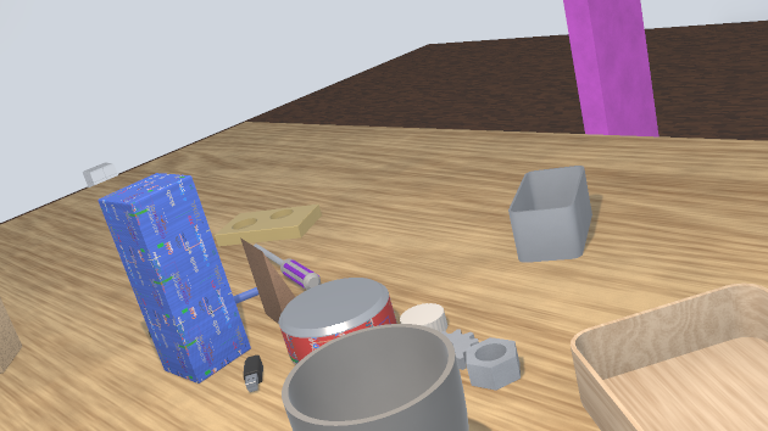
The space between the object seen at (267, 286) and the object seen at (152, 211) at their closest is 1.3 inches.
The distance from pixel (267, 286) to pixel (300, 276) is 2.5 inches.
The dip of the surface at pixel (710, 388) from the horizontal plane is 0 degrees.
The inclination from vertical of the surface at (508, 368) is 1 degree.
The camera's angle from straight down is 70 degrees.
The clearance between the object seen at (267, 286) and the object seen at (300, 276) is 0.7 inches.
